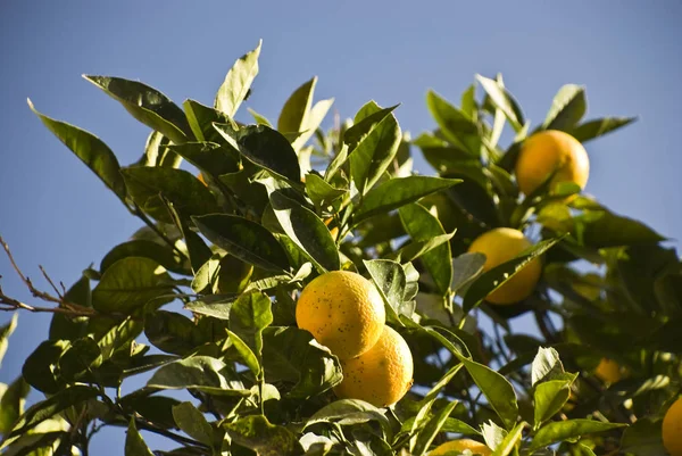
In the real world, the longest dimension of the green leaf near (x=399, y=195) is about 0.088 m.
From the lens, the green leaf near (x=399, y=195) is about 1.046 m away.
